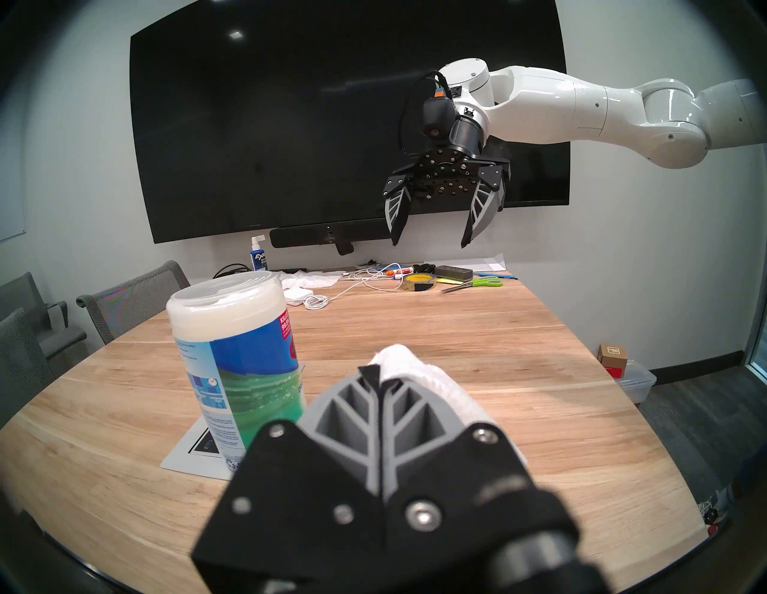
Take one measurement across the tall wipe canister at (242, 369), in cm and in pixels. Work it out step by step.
Real size ≈ 9.8 cm
Edge pixels: (191, 383), (296, 356)
Size in pixels = √((296 − 191)² + (383 − 356)²) = 108 px
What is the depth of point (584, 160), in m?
1.014
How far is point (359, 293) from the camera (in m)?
0.889
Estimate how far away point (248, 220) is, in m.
1.078
